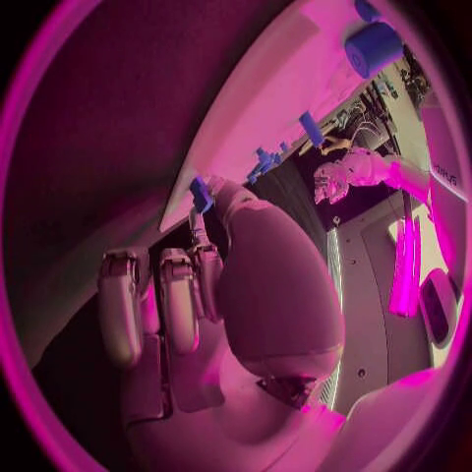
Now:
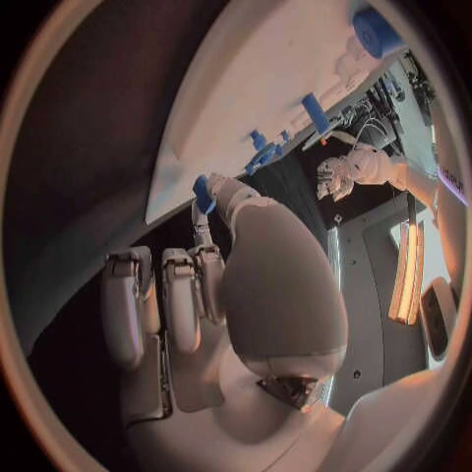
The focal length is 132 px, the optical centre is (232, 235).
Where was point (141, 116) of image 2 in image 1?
[171, 140]
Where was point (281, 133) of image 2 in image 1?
[280, 144]
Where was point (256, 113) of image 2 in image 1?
[261, 135]
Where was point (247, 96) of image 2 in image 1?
[256, 125]
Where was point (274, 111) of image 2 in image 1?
[276, 131]
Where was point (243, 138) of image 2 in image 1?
[250, 154]
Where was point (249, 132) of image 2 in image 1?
[255, 149]
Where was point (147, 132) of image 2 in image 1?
[173, 153]
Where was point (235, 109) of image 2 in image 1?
[247, 135]
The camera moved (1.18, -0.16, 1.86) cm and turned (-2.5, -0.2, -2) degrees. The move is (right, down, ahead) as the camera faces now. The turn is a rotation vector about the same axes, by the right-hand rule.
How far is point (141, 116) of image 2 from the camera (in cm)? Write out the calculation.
Same point in image 1: (171, 140)
Lens distortion: too large to triangulate
Estimated depth ≈ 4.9 cm
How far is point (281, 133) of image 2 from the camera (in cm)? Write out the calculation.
Same point in image 1: (280, 144)
Lens distortion: too large to triangulate
Estimated depth ≈ 22.2 cm
